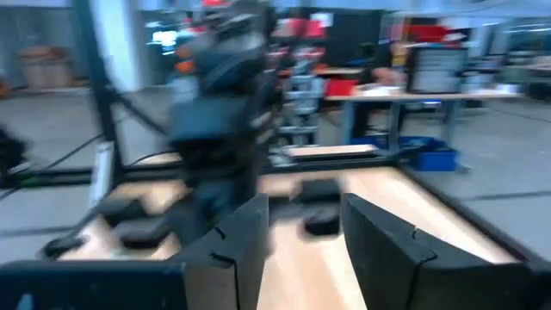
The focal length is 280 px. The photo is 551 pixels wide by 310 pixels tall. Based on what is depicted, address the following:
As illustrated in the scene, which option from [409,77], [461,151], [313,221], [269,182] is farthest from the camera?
[461,151]

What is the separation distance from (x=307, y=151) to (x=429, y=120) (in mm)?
3850

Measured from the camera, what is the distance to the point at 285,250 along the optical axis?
1.509ft

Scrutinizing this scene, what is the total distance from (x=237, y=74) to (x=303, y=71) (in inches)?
83.69

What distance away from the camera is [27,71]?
195.00 inches

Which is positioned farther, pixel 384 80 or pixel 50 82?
pixel 50 82

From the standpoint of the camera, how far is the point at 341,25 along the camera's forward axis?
14.005 feet

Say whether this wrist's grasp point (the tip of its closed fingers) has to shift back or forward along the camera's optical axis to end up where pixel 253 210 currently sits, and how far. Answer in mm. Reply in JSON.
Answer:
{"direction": "back", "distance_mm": 22}

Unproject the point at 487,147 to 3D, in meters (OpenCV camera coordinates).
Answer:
(2.583, -0.108, 3.373)

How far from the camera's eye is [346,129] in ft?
8.988

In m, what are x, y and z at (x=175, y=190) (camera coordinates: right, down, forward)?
(-0.236, 0.080, 0.644)

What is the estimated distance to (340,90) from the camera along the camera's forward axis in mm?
2308

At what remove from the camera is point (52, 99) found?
5146 millimetres

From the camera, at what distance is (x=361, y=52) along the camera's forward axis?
175.31 inches

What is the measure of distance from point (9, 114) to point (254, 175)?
591.9 centimetres

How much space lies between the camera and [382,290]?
0.239 ft

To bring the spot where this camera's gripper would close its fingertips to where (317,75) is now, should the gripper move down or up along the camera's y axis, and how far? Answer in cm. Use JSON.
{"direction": "up", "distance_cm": 68.0}

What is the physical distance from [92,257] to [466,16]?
5.892 metres

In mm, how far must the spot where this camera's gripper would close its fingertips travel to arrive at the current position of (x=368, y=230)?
33

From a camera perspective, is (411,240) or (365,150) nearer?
(411,240)

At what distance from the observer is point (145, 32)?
4.876 m

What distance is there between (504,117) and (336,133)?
3466mm

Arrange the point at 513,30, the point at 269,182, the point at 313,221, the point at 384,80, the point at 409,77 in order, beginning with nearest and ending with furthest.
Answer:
the point at 313,221, the point at 269,182, the point at 409,77, the point at 384,80, the point at 513,30

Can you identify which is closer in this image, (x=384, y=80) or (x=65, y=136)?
(x=384, y=80)

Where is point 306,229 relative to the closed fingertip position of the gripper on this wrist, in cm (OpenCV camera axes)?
(1.3, 4.0, 11.4)

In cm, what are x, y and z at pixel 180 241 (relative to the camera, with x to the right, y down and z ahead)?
(-6.8, 6.0, 19.5)

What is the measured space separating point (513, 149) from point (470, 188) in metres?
1.528
